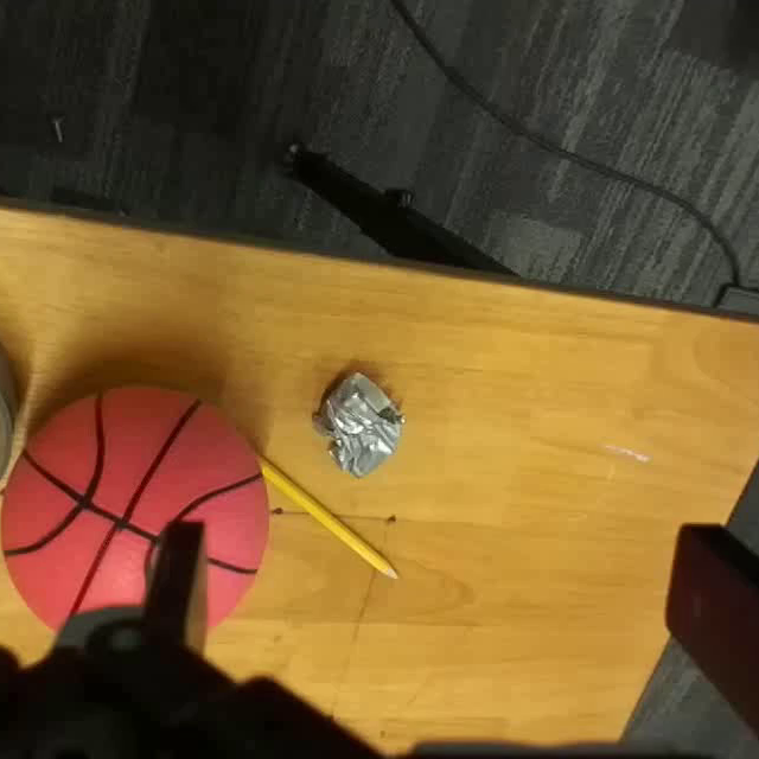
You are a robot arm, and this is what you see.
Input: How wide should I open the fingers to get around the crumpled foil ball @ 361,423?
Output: approx. 5.0 centimetres
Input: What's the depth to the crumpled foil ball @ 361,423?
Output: approx. 44.6 centimetres
